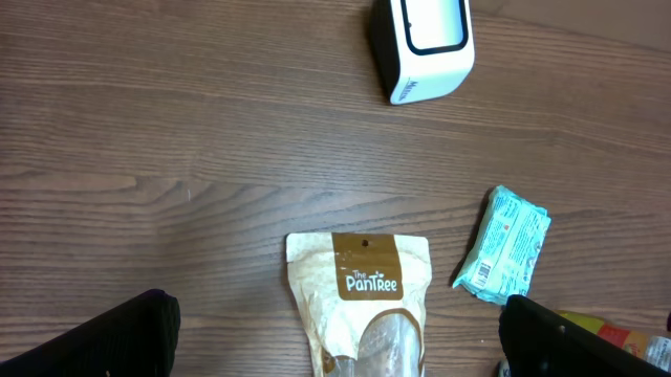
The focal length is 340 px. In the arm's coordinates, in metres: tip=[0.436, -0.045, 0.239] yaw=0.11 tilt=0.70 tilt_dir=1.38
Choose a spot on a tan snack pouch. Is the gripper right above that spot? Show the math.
Tan snack pouch: pixel (360, 273)
Spot straight below the gripper: (272, 274)
Error right in the image ≈ 0.077 m
Error up in the image ≈ 0.003 m
Image right, in the arm's axes = (cos(yaw), sin(yaw)) = (cos(0.11), sin(0.11)) = (0.994, 0.110)
Image up, in the arm's axes = (-sin(yaw), cos(yaw)) = (-0.110, 0.994)
Move = error right × image right + error up × image up = 0.077 × (0.994, 0.110) + 0.003 × (-0.110, 0.994) = (0.076, 0.011) m
New position = tip + move = (0.436, -0.045) + (0.076, 0.011) = (0.512, -0.034) m
Distance to move = √(0.076² + 0.011²) = 0.077 m
Lined up (within 0.02 m)? 0.077 ≥ 0.02, so no
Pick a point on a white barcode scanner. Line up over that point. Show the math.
White barcode scanner: pixel (420, 27)
Spot straight below the gripper: (272, 274)
Error right in the image ≈ 0.124 m
Error up in the image ≈ 0.236 m
Image right, in the arm's axes = (cos(yaw), sin(yaw)) = (cos(0.11), sin(0.11)) = (0.994, 0.110)
Image up, in the arm's axes = (-sin(yaw), cos(yaw)) = (-0.110, 0.994)
Move = error right × image right + error up × image up = 0.124 × (0.994, 0.110) + 0.236 × (-0.110, 0.994) = (0.097, 0.248) m
New position = tip + move = (0.436, -0.045) + (0.097, 0.248) = (0.533, 0.203) m
Distance to move = √(0.097² + 0.248²) = 0.266 m
Lined up already (within 0.02 m)? 0.266 ≥ 0.02, so no
